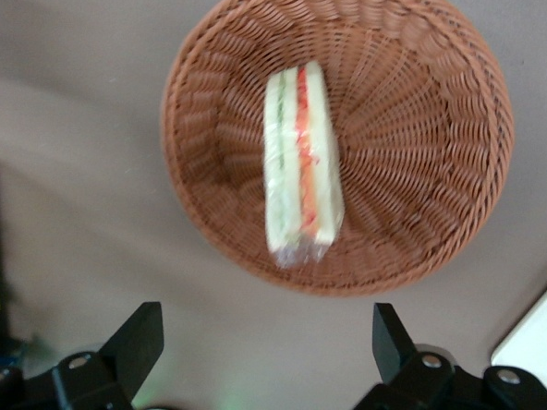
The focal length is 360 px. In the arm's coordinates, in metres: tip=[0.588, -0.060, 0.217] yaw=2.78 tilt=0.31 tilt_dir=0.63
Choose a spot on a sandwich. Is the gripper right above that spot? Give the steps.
Sandwich: at (303, 165)
Going straight down, the gripper lands at: (303, 207)
Gap right in the picture ≈ -0.004 m
Gap up in the picture ≈ 0.024 m
Picture right, in the arm's axes = (cos(yaw), sin(yaw)) = (cos(2.78), sin(2.78)) = (-0.935, 0.354)
Picture up, in the arm's axes = (-sin(yaw), cos(yaw)) = (-0.354, -0.935)
Move = gap right × picture right + gap up × picture up = -0.004 × (-0.935, 0.354) + 0.024 × (-0.354, -0.935) = (-0.005, -0.024) m
Goal = tip + move = (0.588, -0.060) + (-0.005, -0.024) = (0.583, -0.084) m
Distance to move = √((-0.005)² + (-0.024)²) = 0.025 m
Lined up (within 0.02 m)? 0.025 ≥ 0.02, so no
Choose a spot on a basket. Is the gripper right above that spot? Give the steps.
Basket: at (433, 151)
Going straight down, the gripper lands at: (303, 207)
Gap right in the picture ≈ 0.105 m
Gap up in the picture ≈ 0.014 m
Picture right, in the arm's axes = (cos(yaw), sin(yaw)) = (cos(2.78), sin(2.78)) = (-0.935, 0.354)
Picture up, in the arm's axes = (-sin(yaw), cos(yaw)) = (-0.354, -0.935)
Move = gap right × picture right + gap up × picture up = 0.105 × (-0.935, 0.354) + 0.014 × (-0.354, -0.935) = (-0.103, 0.024) m
Goal = tip + move = (0.588, -0.060) + (-0.103, 0.024) = (0.485, -0.036) m
Distance to move = √((-0.103)² + 0.024²) = 0.106 m
Lined up (within 0.02 m)? 0.106 ≥ 0.02, so no
